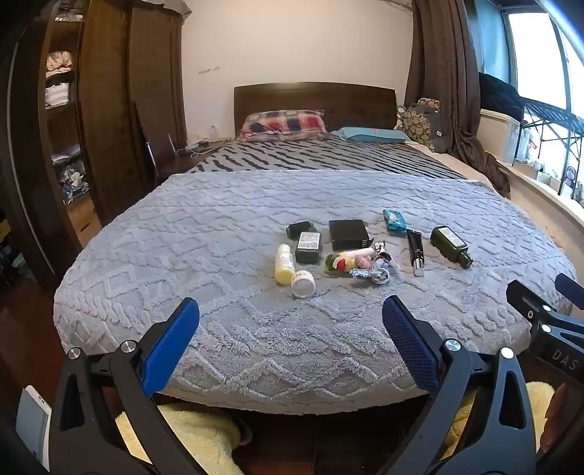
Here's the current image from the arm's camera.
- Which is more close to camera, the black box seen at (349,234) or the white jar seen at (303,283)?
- the white jar
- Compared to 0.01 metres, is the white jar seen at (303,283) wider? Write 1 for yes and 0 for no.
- 1
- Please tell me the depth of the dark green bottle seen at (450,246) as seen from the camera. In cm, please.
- 35 centimetres
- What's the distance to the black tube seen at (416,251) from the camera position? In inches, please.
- 14 inches
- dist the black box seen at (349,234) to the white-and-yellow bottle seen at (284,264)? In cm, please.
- 15 centimetres
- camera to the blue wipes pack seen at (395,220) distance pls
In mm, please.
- 459 millimetres
